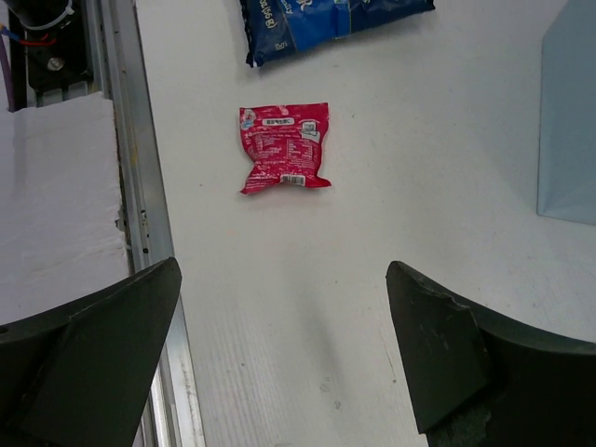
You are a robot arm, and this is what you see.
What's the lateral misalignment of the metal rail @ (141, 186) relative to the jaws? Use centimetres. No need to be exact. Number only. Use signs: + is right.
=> -15
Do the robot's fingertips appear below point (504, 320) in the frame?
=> No
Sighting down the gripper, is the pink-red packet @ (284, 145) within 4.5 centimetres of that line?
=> No
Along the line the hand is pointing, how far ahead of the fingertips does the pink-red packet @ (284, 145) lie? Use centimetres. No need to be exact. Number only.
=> 19
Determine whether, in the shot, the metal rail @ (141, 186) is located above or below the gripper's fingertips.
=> Above
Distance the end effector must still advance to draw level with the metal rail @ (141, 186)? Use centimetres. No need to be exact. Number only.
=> 18
